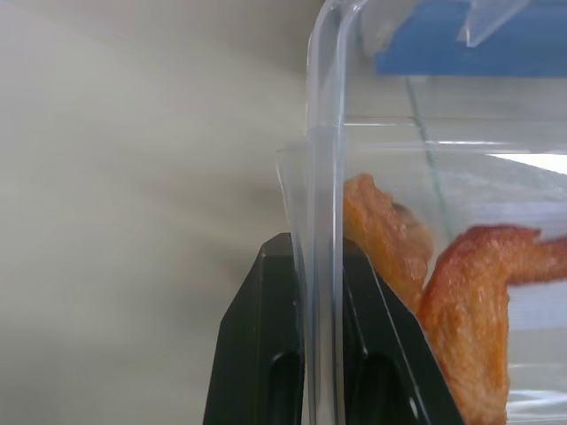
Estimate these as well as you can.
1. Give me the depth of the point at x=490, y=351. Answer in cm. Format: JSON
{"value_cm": 9.0}
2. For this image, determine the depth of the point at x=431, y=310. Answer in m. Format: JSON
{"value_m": 0.093}
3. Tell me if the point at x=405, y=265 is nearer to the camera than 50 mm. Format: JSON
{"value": false}
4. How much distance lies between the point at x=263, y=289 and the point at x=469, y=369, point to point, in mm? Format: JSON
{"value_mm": 61}
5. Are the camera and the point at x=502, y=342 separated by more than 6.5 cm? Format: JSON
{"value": true}
